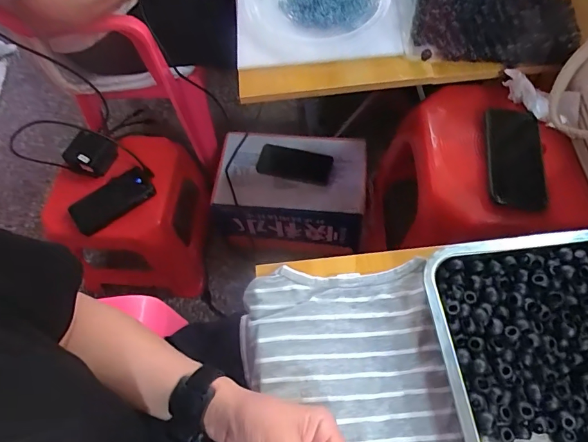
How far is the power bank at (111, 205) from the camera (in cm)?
80.8
